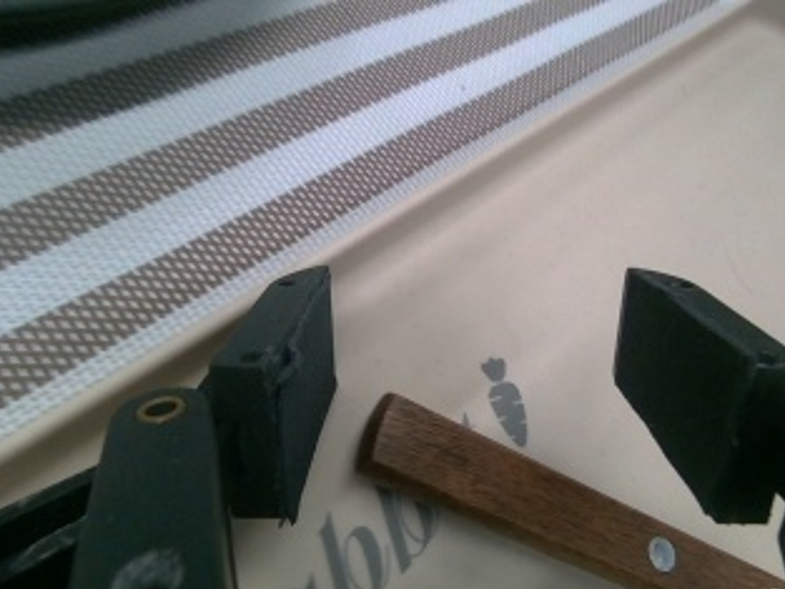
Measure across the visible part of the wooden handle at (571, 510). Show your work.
True size ≈ 1.4 cm
Endpoints: (552, 553), (583, 487)
Size in pixels = sqrt((583 - 552)^2 + (553 - 487)^2) = 73 px
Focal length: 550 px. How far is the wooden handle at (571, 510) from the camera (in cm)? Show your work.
Distance from the camera = focal length * true size / size in pixels = 550 * 1.4 / 73 = 10.5 cm
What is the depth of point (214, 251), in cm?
11.5
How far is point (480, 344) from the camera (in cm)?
12.6
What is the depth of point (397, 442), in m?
0.103
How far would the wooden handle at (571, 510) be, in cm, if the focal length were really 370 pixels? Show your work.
Distance from the camera = focal length * true size / size in pixels = 370 * 1.4 / 73 = 7.1 cm
